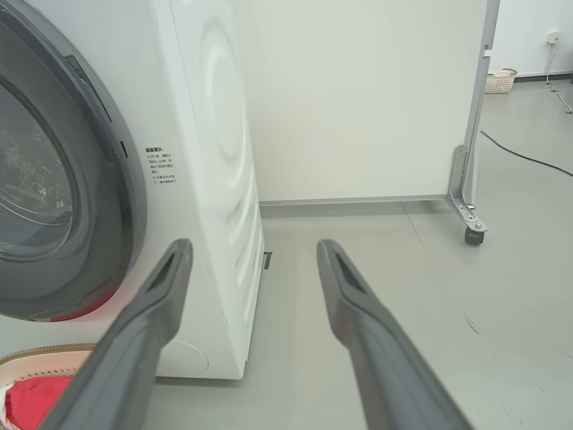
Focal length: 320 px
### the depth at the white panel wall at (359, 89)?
91.4 cm

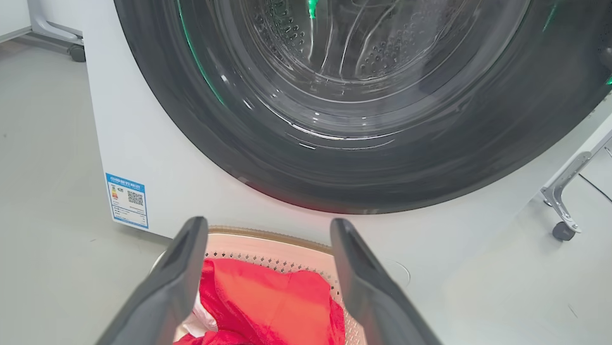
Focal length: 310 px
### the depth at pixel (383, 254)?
47.3 cm

